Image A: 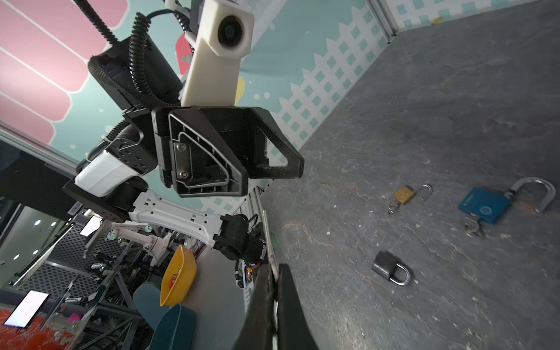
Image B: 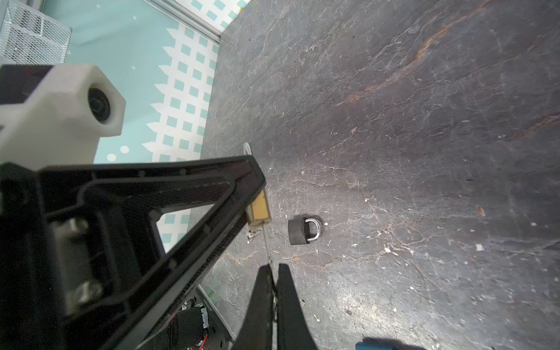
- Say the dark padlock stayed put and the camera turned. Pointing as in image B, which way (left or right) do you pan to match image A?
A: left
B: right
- A
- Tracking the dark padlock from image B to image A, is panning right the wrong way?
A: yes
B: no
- B
